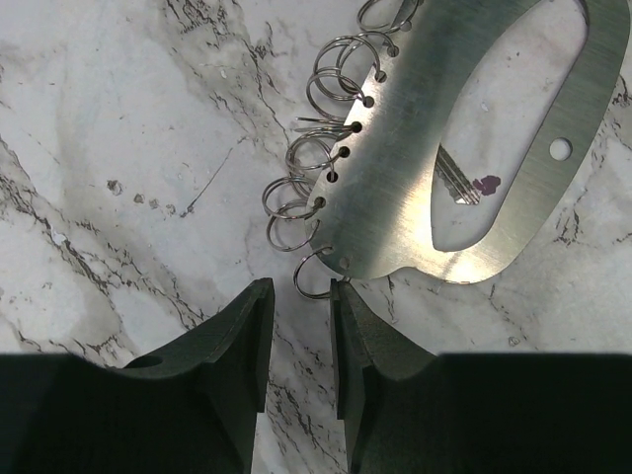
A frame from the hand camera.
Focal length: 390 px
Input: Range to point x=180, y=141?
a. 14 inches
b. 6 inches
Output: b
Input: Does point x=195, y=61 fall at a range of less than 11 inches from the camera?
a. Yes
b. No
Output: a
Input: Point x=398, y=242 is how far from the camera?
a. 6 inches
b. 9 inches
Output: a
